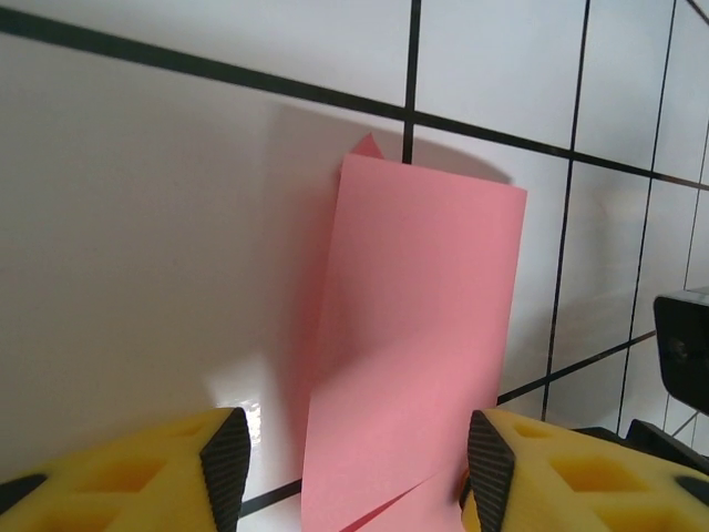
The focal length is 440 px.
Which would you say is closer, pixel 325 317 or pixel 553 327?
pixel 325 317

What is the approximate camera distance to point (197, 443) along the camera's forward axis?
0.074m

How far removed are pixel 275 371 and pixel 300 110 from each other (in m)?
0.062

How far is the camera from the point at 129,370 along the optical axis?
85mm

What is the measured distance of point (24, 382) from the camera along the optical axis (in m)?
0.075

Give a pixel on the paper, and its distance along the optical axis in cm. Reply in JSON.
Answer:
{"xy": [421, 334], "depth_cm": 13.3}

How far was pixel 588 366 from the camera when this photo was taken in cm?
22.9

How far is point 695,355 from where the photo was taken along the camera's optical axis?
0.516ft

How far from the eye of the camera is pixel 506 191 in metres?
0.152

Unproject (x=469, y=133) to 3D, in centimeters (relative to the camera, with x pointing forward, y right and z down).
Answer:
(14.1, 3.8, -4.4)

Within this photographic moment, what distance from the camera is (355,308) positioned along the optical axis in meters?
0.117

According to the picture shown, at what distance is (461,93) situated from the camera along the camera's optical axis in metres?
0.136

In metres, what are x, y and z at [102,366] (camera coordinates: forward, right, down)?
(0.082, -0.047, 0.018)

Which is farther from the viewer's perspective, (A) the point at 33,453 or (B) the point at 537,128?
(B) the point at 537,128

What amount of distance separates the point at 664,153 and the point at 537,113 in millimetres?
148

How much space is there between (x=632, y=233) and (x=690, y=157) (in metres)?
0.101

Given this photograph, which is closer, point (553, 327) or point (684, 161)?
point (553, 327)

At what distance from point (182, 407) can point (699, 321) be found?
0.170 meters
